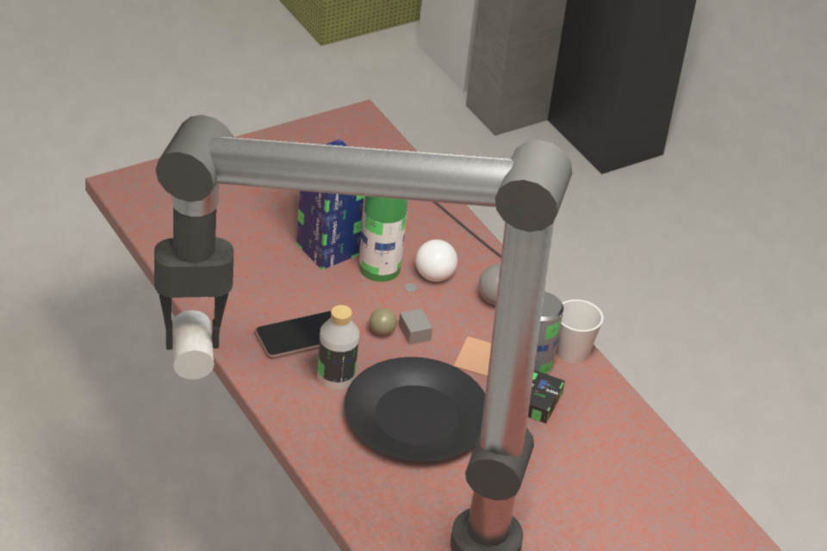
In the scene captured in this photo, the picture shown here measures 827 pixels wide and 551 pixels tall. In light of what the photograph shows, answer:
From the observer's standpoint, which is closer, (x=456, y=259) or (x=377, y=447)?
(x=377, y=447)

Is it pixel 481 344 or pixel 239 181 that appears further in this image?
pixel 481 344

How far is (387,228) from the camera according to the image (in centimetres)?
306.7

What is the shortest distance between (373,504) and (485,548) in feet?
0.612

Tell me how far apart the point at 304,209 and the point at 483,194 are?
85.2 centimetres

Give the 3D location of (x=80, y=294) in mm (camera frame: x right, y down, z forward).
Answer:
(-709, 41, 4194)

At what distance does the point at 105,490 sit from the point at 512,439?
1433 mm

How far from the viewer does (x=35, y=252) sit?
428.3 cm

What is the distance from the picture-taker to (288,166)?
7.796 ft

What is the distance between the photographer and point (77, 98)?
4715 mm

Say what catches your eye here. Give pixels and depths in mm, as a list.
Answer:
- bottle (382, 238): 3080 mm
- ball (436, 260): 3106 mm

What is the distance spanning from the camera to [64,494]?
376.6 cm

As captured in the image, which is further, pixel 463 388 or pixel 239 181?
pixel 463 388

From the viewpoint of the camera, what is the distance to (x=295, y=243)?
10.477 ft

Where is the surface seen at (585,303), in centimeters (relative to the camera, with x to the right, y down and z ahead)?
(26.4, 4.3, 302.9)

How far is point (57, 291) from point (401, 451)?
155.8cm

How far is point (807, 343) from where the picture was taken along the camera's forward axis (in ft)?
14.035

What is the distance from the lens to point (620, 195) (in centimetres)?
461.2
